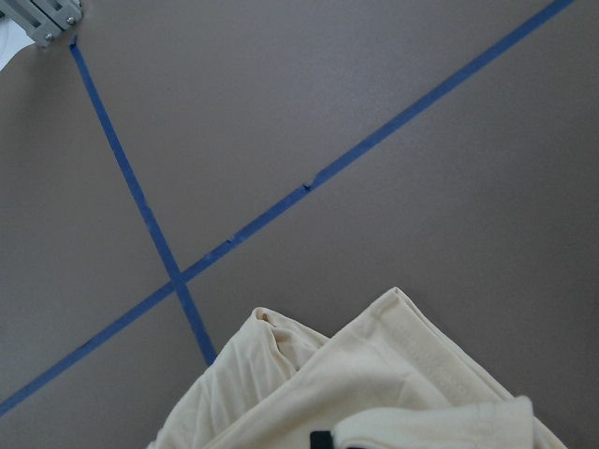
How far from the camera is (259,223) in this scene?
0.338 m

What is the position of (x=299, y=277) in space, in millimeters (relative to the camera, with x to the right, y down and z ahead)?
(-1, 39, 308)

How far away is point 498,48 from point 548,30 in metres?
0.036

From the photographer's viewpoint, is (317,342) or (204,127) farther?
(204,127)

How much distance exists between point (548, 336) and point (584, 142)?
128mm

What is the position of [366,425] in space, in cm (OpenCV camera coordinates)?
(3.4, 10.5, 22.4)

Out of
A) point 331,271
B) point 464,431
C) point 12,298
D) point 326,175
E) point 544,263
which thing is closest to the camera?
point 464,431

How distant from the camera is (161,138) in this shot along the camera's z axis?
0.408 metres

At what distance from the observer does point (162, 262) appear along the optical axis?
355 millimetres

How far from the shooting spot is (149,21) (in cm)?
47.8

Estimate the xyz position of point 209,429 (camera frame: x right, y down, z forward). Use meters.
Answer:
(-0.058, 0.131, 0.274)

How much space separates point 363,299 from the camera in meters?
0.289

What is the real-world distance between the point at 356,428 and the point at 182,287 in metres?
0.176

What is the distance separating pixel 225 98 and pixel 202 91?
0.096 ft

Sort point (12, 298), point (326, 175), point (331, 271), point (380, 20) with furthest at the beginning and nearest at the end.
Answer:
1. point (12, 298)
2. point (380, 20)
3. point (326, 175)
4. point (331, 271)

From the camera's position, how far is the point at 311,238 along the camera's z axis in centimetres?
31.6

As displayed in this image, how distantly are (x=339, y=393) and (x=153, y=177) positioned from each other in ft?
0.818

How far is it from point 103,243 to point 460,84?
32.5 centimetres

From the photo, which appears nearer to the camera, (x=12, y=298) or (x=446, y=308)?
(x=446, y=308)

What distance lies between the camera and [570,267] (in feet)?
0.843

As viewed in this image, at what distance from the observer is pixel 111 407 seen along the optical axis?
0.324 metres

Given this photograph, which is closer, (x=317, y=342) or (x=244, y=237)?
(x=317, y=342)

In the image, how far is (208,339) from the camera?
0.316m
